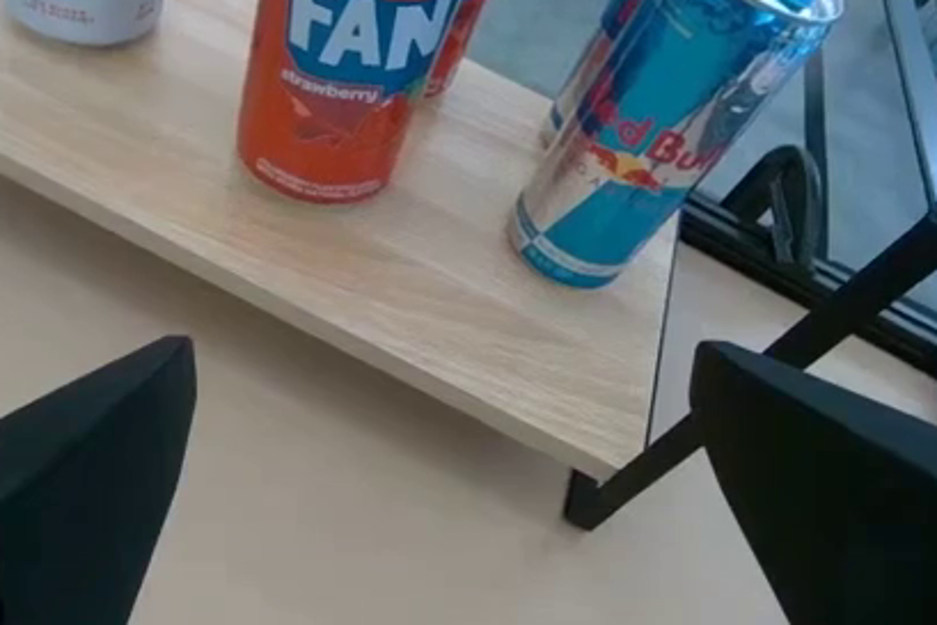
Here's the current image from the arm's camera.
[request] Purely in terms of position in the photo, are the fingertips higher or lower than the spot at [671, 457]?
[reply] higher
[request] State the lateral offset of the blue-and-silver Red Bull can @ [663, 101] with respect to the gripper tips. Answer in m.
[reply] right by 0.079 m
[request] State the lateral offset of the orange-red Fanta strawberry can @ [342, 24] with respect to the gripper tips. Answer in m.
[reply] left by 0.023 m
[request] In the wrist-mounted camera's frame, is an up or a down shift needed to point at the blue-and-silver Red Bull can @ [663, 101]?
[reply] up
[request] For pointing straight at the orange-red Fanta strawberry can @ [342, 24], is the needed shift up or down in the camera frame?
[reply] up
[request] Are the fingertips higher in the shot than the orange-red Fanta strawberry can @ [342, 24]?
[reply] no
